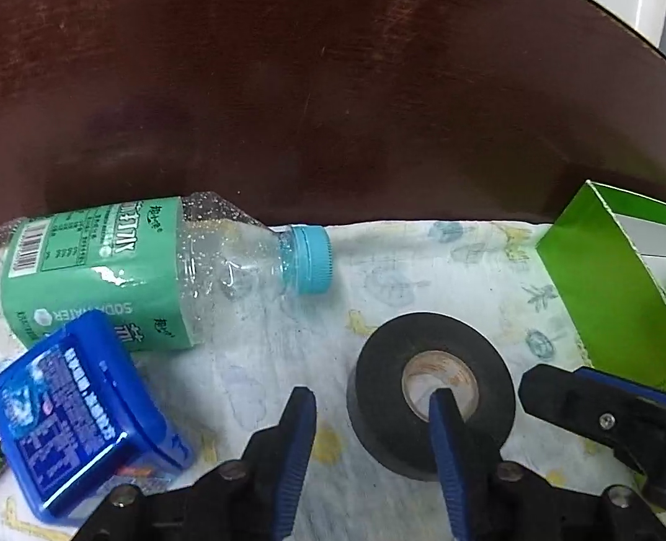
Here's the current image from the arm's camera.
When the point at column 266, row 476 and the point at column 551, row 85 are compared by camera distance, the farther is the point at column 551, row 85.
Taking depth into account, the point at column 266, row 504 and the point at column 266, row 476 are 0.3 inches apart.
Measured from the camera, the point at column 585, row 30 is 4.8 inches away.
